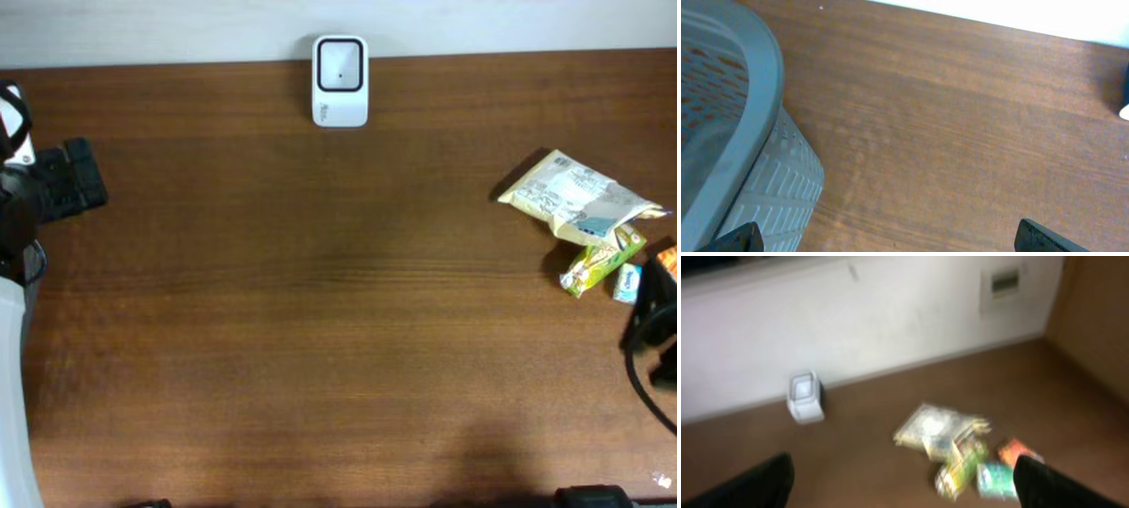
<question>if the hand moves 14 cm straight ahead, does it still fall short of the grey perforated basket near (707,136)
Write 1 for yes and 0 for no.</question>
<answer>1</answer>
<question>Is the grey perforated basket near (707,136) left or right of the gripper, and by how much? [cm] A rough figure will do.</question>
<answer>29 cm to the left.</answer>
